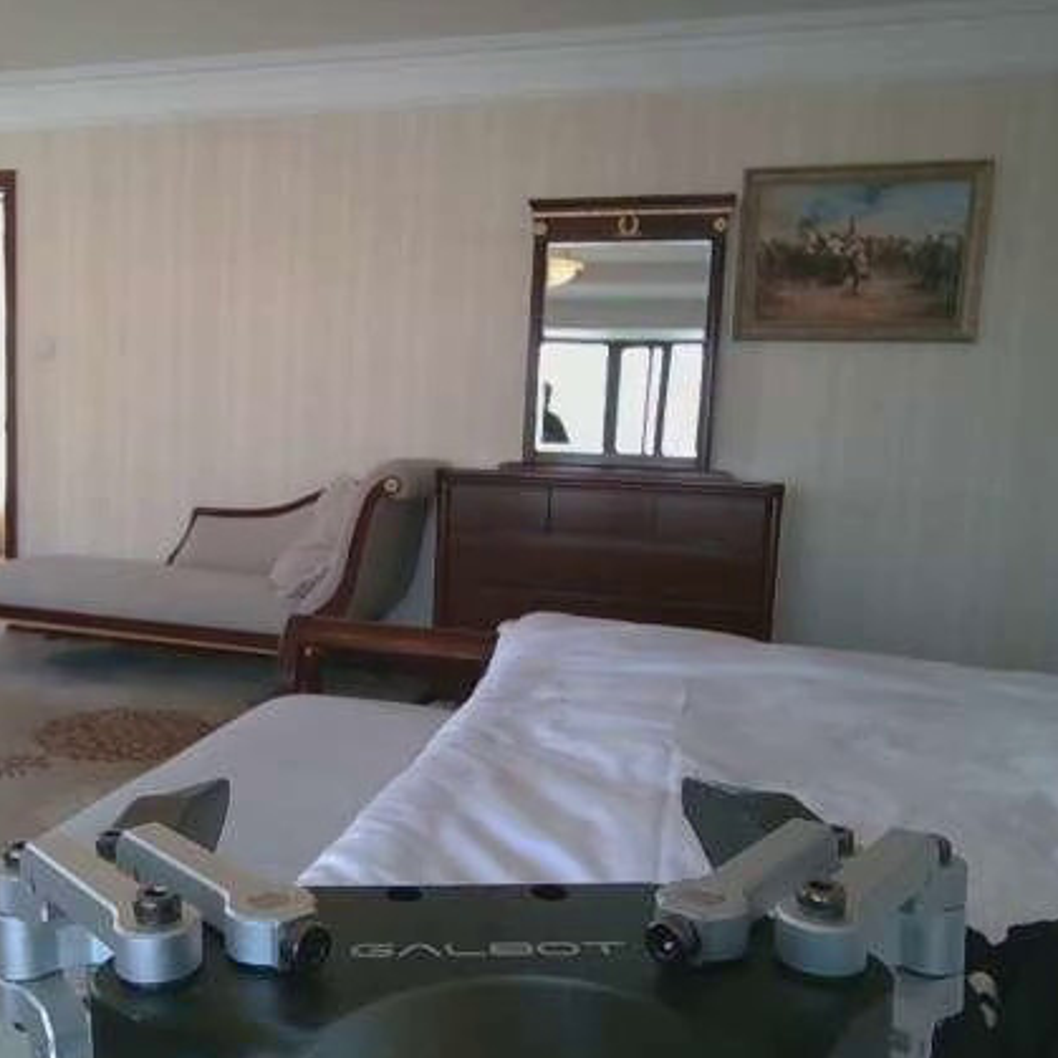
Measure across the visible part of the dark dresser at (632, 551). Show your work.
Actual size ≈ 112.9 cm
Edge pixels: (439, 544), (777, 557)
Size in the image = √((777 - 439)² + (557 - 544)²) = 338 px
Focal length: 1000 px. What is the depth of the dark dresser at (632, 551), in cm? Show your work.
Distance = focal length · actual size / size in the image = 1000 · 112.9 / 338 = 334.0 cm
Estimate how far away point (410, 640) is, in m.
2.03
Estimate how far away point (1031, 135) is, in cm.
329.6
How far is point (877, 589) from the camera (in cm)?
358.7
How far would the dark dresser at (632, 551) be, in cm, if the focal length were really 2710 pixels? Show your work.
Distance = focal length · actual size / size in the image = 2710 · 112.9 / 338 = 905.2 cm
